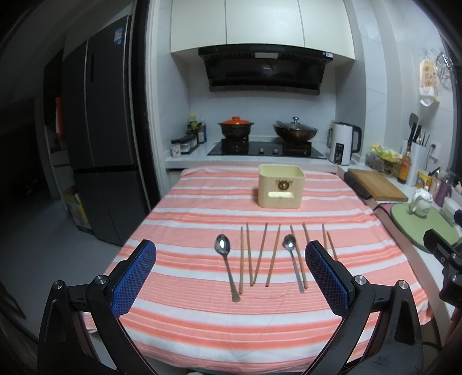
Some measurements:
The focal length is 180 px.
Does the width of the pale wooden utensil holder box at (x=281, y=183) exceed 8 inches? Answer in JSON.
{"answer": false}
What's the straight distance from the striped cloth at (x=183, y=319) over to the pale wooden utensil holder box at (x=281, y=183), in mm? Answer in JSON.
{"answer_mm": 489}
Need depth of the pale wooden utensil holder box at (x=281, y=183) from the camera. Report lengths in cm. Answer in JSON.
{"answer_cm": 57.8}
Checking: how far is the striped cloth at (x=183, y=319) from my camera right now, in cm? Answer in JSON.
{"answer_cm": 26.9}
